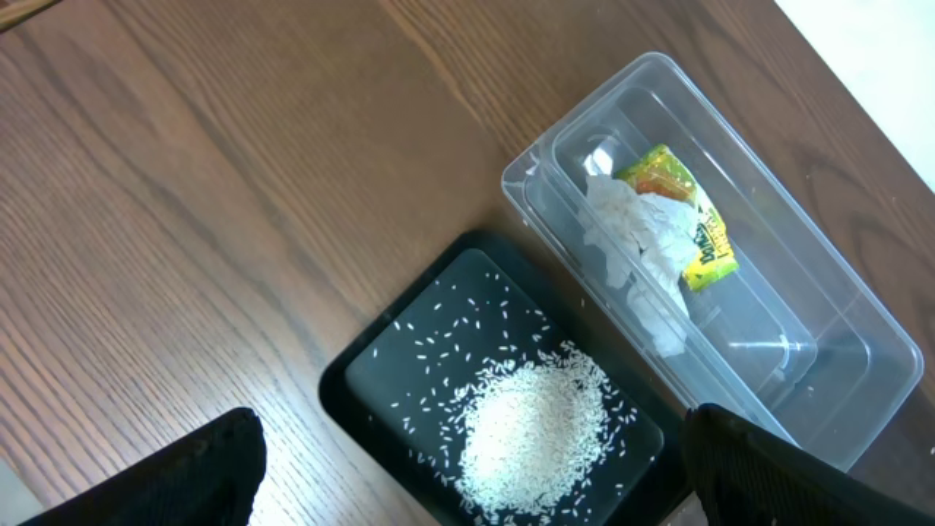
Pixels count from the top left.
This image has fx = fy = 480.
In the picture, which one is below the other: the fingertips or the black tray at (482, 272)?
The fingertips.
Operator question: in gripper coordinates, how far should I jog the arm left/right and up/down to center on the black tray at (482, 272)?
Right 0.011 m / down 0.116 m.
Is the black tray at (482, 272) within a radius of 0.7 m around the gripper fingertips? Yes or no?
Yes.
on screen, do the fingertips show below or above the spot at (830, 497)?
Above.
